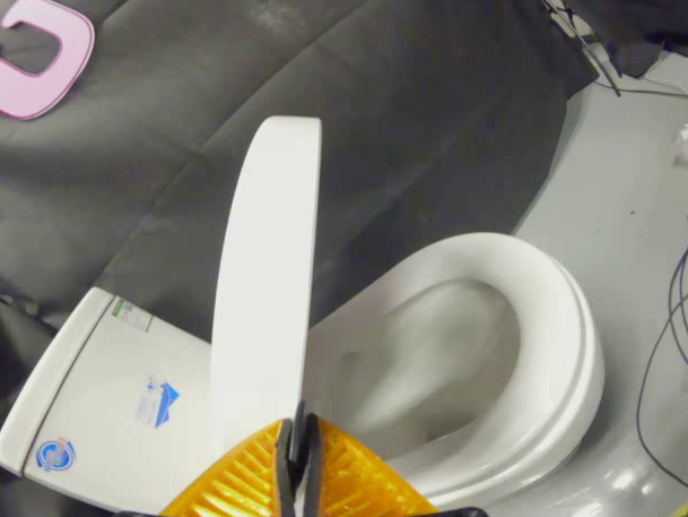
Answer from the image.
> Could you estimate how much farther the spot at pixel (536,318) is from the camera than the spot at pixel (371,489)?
The depth of the spot at pixel (536,318) minus the depth of the spot at pixel (371,489) comes out to 7.1 inches.
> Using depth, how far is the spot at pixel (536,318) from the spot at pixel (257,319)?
In the real scene, the spot at pixel (536,318) and the spot at pixel (257,319) are separated by 9.2 inches, point to point.
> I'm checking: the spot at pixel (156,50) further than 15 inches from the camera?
yes
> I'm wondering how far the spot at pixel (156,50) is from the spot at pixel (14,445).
The straight-line distance between the spot at pixel (14,445) and the spot at pixel (156,50) is 28.3 inches.
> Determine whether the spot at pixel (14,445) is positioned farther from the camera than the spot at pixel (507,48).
no
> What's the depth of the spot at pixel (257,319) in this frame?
The scene depth at the spot at pixel (257,319) is 5.2 inches.
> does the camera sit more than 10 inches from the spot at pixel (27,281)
yes
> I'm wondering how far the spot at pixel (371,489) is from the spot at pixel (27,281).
The actual distance between the spot at pixel (27,281) and the spot at pixel (371,489) is close to 33.0 inches.
